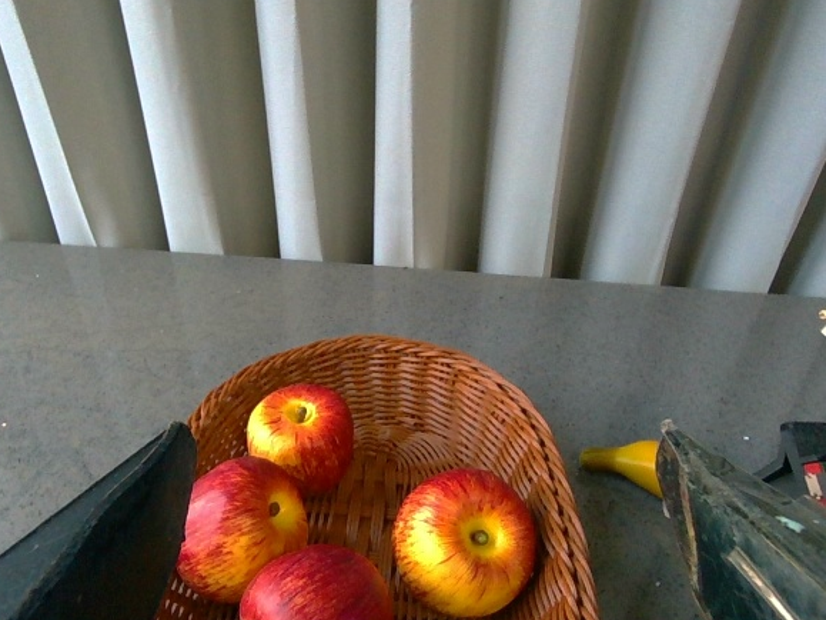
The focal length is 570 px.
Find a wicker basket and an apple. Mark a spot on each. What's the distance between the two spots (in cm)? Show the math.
Wicker basket: pixel (434, 412), depth ≈ 42.9 cm
Apple: pixel (320, 602), depth ≈ 23.2 cm
Gap in the image plane ≈ 8.4 cm
Depth gap = 42.9 − 23.2 = 19.7 cm
Distance = √(gap in the image plane² + depth gap²) = √(8.4² + 19.7²) = 21.4 cm
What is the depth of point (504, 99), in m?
0.580
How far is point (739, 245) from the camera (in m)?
0.629
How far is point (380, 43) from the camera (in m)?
0.546
